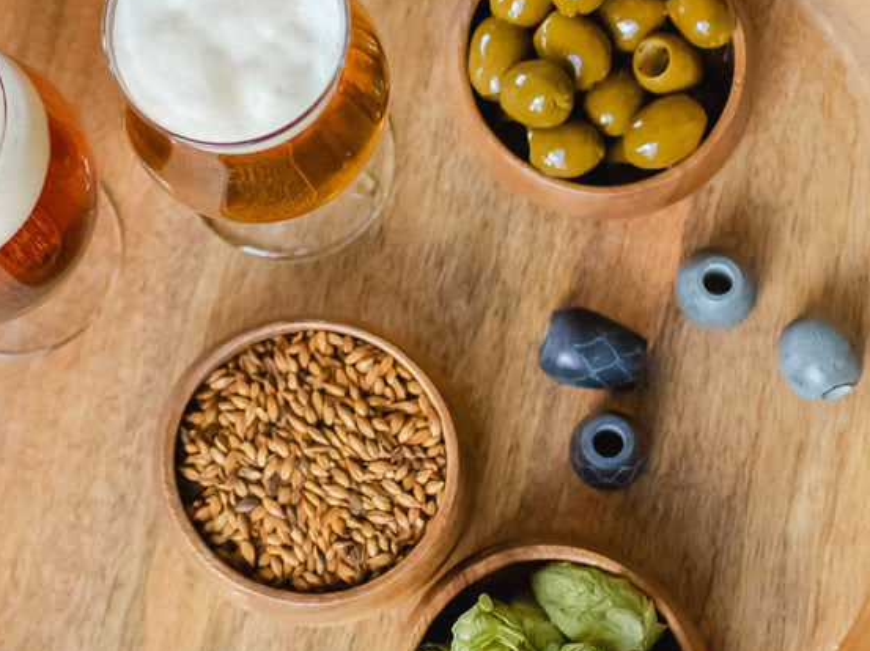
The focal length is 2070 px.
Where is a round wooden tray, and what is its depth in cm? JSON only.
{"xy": [54, 480], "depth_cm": 67.8}
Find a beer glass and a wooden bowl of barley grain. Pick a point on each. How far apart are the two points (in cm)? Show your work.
Beer glass: at (250, 80), depth ≈ 59.0 cm
Wooden bowl of barley grain: at (312, 469), depth ≈ 64.6 cm
Difference across the image ≈ 11.9 cm
Depth difference = 64.6 - 59.0 = 5.6 cm
Total distance = sqrt(difference across the image^2 + depth difference^2) = sqrt(11.9^2 + 5.6^2) = 13.2 cm
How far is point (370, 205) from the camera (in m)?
0.693
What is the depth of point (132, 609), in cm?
66.9
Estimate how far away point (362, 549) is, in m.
0.642
